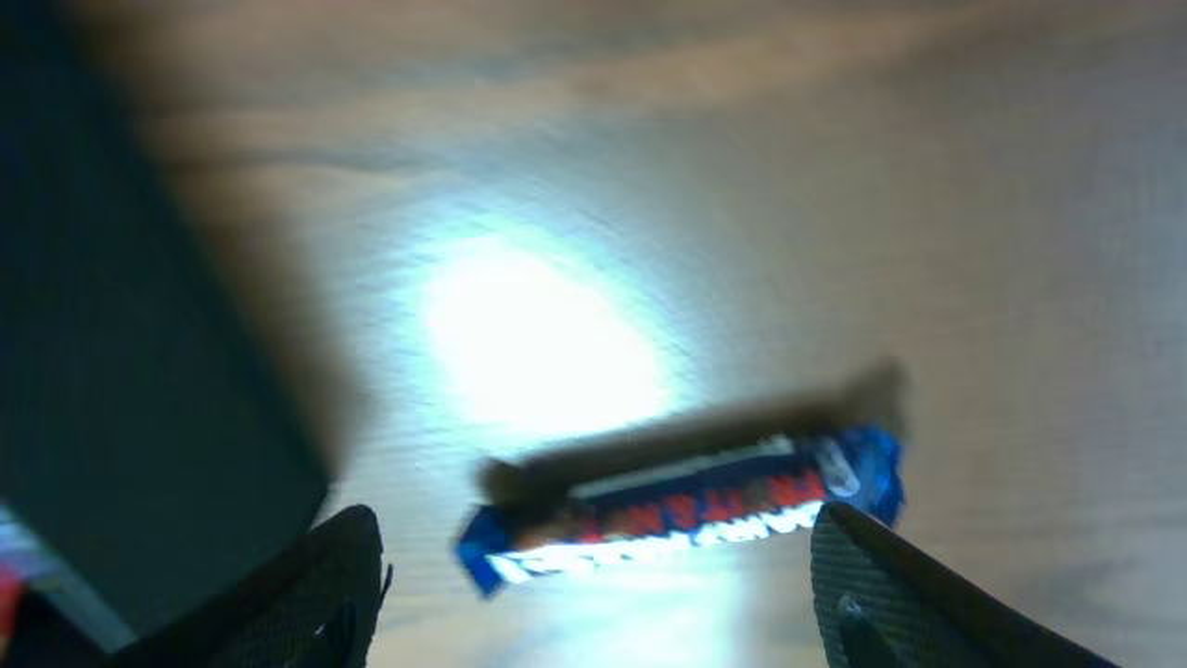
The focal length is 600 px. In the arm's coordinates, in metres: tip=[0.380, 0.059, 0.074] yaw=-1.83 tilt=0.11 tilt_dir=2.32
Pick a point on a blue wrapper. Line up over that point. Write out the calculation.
Blue wrapper: at (739, 494)
Going straight down, the gripper lands at: (608, 300)
Offset right in the picture: about 0.041 m
Offset up in the picture: about -0.055 m
Picture right, in the arm's axes = (cos(yaw), sin(yaw)) = (cos(-1.83), sin(-1.83)) = (-0.256, -0.967)
Picture up, in the arm's axes = (-sin(yaw), cos(yaw)) = (0.967, -0.256)
Move = offset right * picture right + offset up * picture up = 0.041 * (-0.256, -0.967) + (-0.055) * (0.967, -0.256) = (-0.064, -0.026) m
Goal = tip + move = (0.380, 0.059) + (-0.064, -0.026) = (0.316, 0.033) m
Length of the move = sqrt((-0.064)^2 + (-0.026)^2) = 0.069 m
Lined up already (within 0.02 m)? 0.069 >= 0.02, so no
